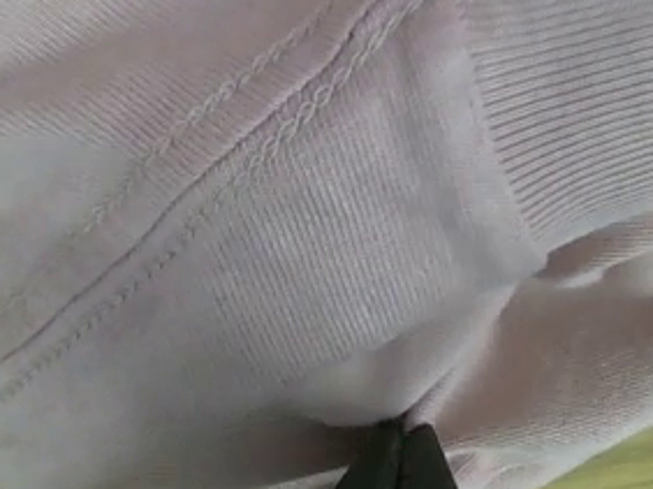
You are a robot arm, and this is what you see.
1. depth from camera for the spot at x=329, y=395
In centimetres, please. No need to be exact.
12
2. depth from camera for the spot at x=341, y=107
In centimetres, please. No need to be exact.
10
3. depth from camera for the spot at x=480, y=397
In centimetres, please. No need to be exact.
14
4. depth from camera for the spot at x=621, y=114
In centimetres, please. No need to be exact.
10
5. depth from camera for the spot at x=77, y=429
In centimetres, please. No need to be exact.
12
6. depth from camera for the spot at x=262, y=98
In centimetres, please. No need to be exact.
10
